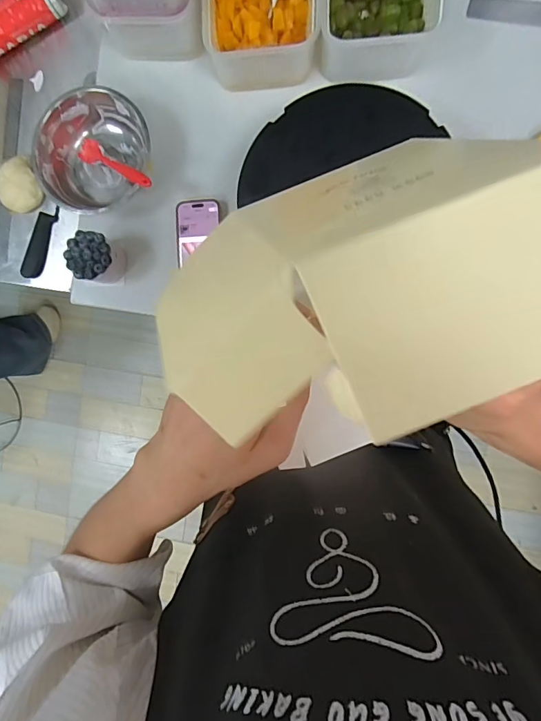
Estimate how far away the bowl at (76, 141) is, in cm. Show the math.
Endpoints: (91, 87), (91, 212)
Real span: about 20.4 cm
Apparent span = 212 - 87 = 125 px
Focal length: about 430 px
Depth = focal length * real span / apparent span = 430 * 20.4 / 125 = 70.2 cm
